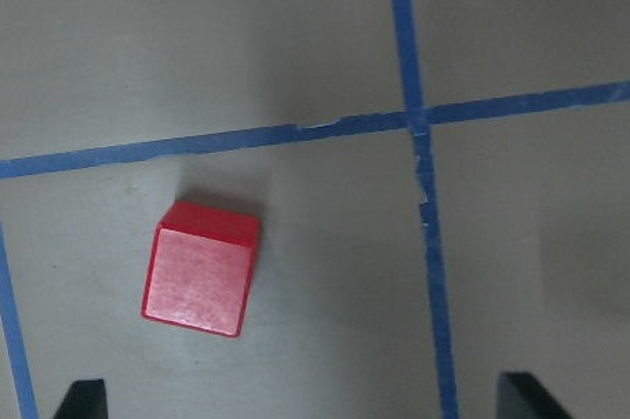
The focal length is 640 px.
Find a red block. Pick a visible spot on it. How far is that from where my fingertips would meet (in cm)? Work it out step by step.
Where the fingertips would meet: pixel (297, 389), depth ~ 16.0 cm
Red block: pixel (203, 261), depth ~ 29.0 cm
Ahead = object depth - fingertip depth = 29.0 - 16.0 = 13.0 cm
Right of the fingertips ~ -3.3 cm
Down from the fingertips ~ -1.1 cm
Straight-line distance = sqrt(ahead**2 + right**2 + down**2) = sqrt(13.0**2 + (-3.3)**2 + (-1.1)**2) = 13.5 cm
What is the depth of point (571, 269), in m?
0.34
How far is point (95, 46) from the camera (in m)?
0.32
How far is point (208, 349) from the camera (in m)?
0.35
